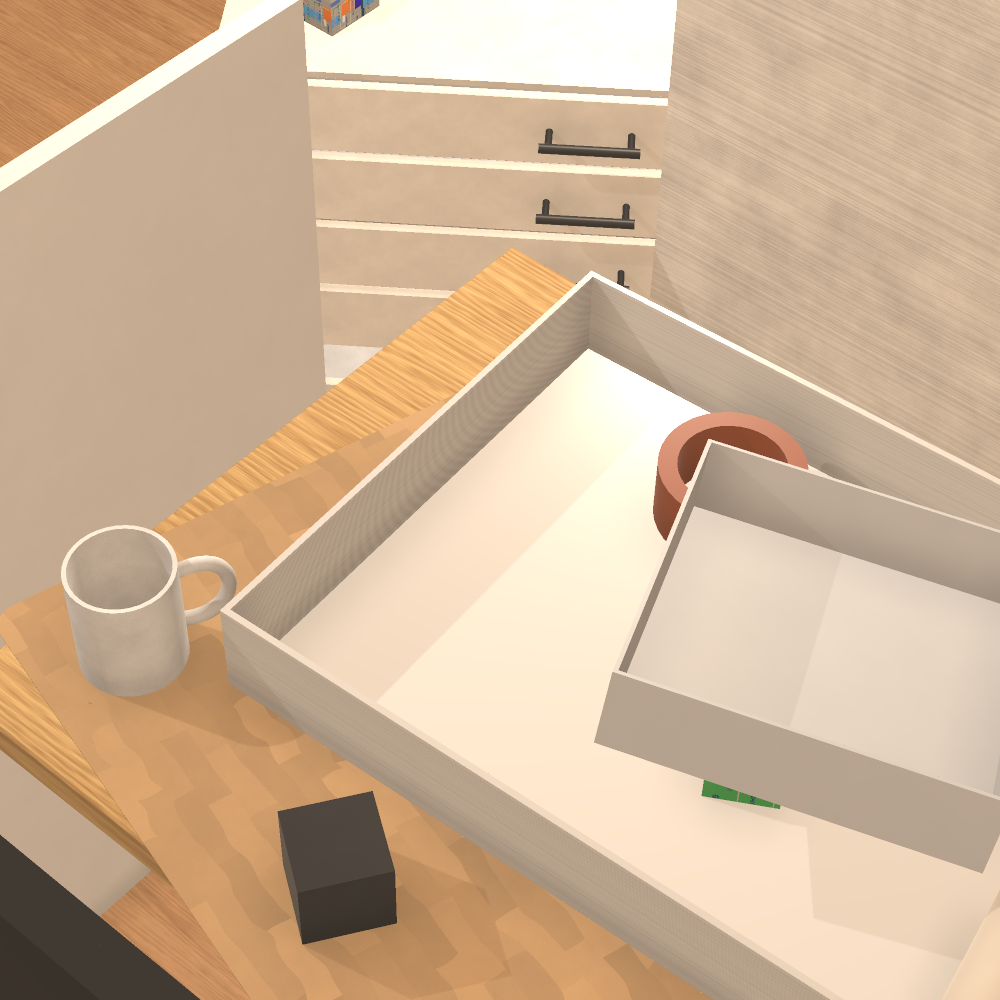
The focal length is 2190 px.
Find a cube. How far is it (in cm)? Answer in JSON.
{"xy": [338, 867], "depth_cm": 126.3}
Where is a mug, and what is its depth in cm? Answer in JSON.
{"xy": [146, 630], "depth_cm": 137.0}
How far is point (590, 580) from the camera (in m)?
1.481
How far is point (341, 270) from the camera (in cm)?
253.3
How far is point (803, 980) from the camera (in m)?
1.199
